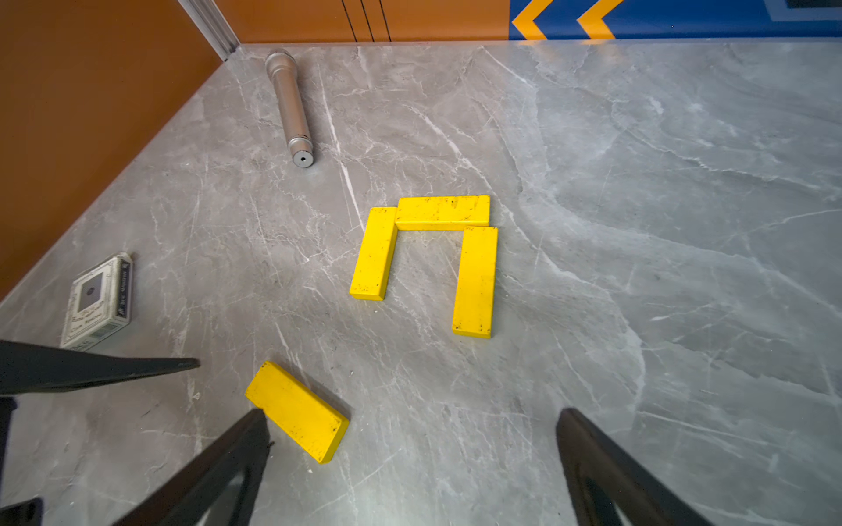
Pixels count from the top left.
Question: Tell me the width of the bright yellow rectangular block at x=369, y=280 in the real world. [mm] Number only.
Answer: 32

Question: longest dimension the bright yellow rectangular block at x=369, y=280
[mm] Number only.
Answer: 91

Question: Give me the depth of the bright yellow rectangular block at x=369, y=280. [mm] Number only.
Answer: 268

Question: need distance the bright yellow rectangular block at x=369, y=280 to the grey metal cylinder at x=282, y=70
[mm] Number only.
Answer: 365

